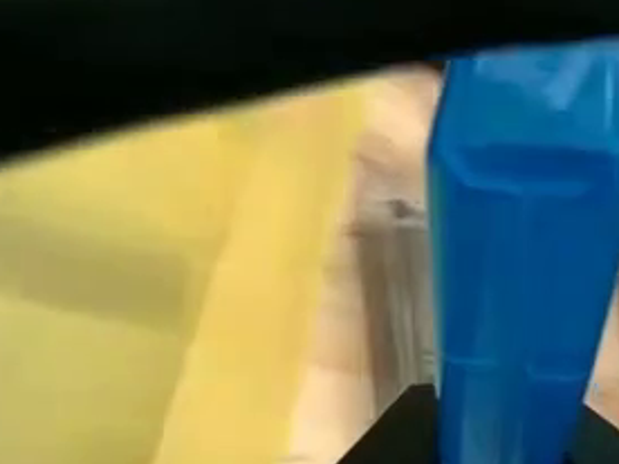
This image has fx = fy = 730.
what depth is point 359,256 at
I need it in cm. ~40.2 centimetres
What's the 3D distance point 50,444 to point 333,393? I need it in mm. ~140 millimetres
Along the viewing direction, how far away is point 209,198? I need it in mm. ~346 millimetres
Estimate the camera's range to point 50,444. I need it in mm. ~264 millimetres
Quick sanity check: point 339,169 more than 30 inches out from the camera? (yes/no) No
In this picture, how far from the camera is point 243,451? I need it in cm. ~31.6 centimetres
